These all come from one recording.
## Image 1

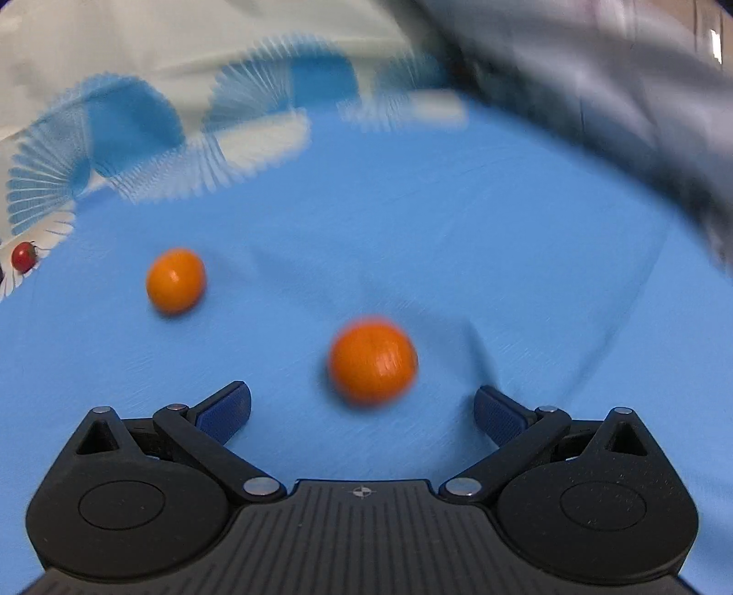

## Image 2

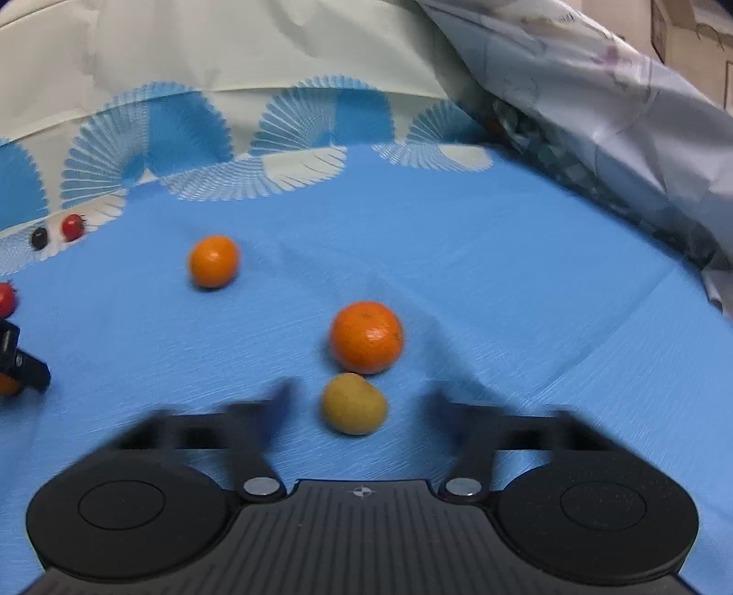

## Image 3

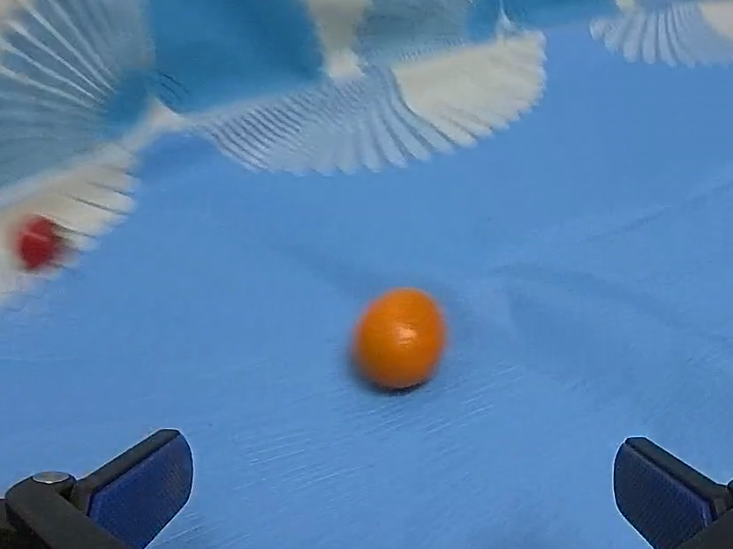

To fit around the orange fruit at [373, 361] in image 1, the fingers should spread 3.8 cm.
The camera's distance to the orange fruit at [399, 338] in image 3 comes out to 24.7 cm.
